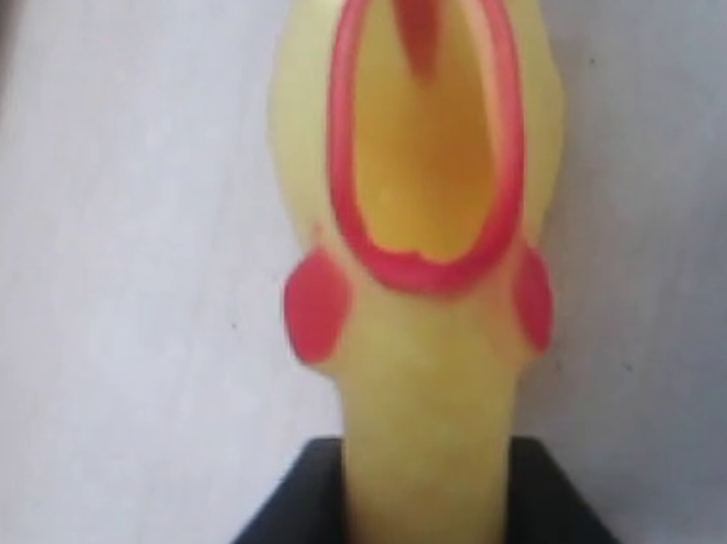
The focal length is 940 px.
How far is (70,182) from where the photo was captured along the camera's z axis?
175 mm

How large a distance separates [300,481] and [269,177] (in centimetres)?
6.6

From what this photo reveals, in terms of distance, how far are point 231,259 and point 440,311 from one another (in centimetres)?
6.7

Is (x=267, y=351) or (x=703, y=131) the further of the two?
(x=267, y=351)

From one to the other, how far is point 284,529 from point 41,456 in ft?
0.300

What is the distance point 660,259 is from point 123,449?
3.67 inches

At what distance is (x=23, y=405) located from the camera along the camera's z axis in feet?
0.566

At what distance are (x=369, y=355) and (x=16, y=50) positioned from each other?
0.395 ft

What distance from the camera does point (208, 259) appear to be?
16.0cm

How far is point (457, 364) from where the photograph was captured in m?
0.099

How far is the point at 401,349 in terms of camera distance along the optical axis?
9.8 cm

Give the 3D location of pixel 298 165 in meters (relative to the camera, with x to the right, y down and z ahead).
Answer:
(-0.007, -0.012, 0.108)

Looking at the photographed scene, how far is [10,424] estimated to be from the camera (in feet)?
0.569

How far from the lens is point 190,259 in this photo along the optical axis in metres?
0.161

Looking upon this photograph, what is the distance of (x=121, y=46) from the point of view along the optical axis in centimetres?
17.4

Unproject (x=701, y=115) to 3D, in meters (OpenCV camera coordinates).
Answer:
(0.046, -0.021, 0.127)

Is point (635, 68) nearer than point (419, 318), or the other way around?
point (419, 318)

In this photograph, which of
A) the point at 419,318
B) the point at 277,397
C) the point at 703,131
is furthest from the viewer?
the point at 277,397

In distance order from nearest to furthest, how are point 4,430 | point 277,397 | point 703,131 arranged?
point 703,131 < point 277,397 < point 4,430

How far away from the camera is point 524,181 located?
4.14 inches

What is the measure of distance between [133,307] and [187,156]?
0.028 meters

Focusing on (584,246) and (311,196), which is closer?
(311,196)

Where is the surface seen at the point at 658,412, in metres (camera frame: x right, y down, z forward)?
(0.039, 0.019, 0.124)
